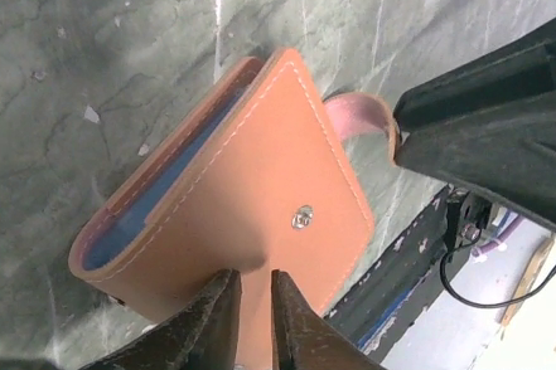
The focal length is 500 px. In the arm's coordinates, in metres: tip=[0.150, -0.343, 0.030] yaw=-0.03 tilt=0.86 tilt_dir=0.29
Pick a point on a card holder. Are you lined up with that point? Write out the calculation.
Card holder: at (250, 189)
Going straight down, the gripper lands at: (256, 270)
Error right in the picture ≈ -0.003 m
Error up in the picture ≈ 0.032 m
Picture right, in the arm's axes = (cos(yaw), sin(yaw)) = (cos(-0.03), sin(-0.03)) = (1.000, -0.030)
Picture up, in the arm's axes = (-sin(yaw), cos(yaw)) = (0.030, 1.000)
Move = error right * picture right + error up * picture up = -0.003 * (1.000, -0.030) + 0.032 * (0.030, 1.000) = (-0.002, 0.032) m
Goal = tip + move = (0.150, -0.343) + (-0.002, 0.032) = (0.148, -0.311) m
Length of the move = sqrt((-0.002)^2 + 0.032^2) = 0.032 m
Lined up (within 0.02 m)? 0.032 >= 0.02, so no
